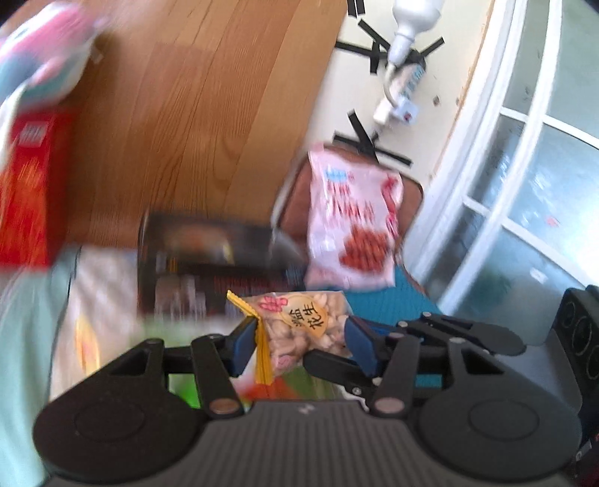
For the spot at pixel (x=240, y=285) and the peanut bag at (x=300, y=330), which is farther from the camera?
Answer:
The spot at pixel (x=240, y=285)
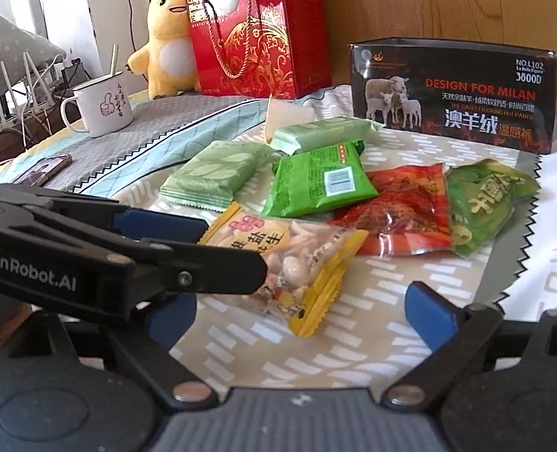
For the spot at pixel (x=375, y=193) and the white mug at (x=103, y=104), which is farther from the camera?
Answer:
The white mug at (x=103, y=104)
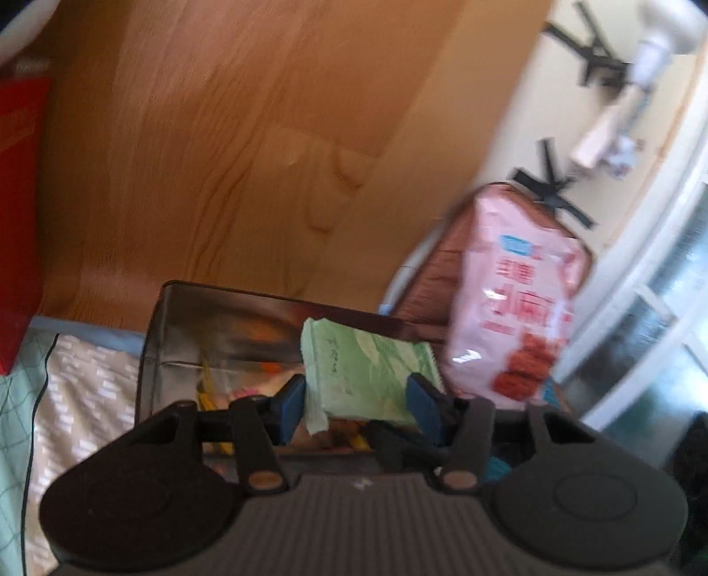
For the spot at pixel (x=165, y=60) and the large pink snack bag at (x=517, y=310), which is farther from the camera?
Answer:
The large pink snack bag at (x=517, y=310)
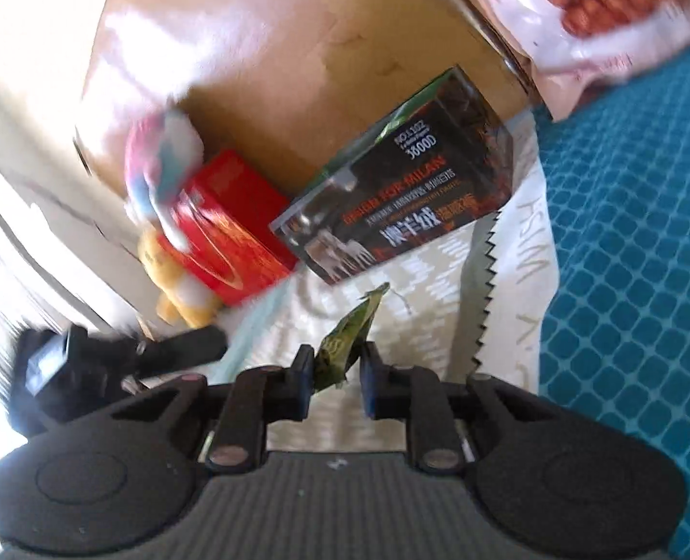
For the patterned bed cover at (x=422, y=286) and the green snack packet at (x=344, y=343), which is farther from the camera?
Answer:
The patterned bed cover
